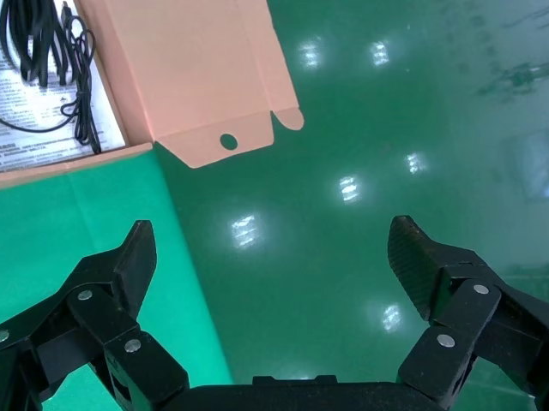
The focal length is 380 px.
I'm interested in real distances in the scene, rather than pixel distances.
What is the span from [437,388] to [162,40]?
1.489 feet

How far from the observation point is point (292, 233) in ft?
1.92

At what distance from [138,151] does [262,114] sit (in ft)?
0.60

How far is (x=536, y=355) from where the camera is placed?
0.317 ft

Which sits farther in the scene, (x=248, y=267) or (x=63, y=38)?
(x=248, y=267)

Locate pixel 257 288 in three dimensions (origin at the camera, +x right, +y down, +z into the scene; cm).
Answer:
(-2.5, 11.7, 52.8)

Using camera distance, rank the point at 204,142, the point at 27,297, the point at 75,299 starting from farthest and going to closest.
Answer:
the point at 204,142 → the point at 27,297 → the point at 75,299

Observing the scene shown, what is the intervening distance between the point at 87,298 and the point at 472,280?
10.5 centimetres

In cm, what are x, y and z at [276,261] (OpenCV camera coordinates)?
(0.2, 8.3, 55.6)

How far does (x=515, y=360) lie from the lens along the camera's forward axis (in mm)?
101

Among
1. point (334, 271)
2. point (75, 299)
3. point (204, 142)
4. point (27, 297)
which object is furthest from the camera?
point (334, 271)

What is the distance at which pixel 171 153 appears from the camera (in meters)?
0.47

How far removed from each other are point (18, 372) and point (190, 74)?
42.0 centimetres

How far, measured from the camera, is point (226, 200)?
20.12 inches

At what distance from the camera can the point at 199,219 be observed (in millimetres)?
482

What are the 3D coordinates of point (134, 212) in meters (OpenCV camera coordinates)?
(-0.165, 0.008, 0.428)

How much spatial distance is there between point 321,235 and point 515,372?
1.721 feet

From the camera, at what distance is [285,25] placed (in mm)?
623

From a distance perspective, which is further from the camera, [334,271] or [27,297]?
[334,271]

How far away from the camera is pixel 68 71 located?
1.315 ft

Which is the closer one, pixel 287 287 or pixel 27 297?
pixel 27 297

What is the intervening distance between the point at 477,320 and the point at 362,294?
2.011ft

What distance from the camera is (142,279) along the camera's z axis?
12.8 centimetres
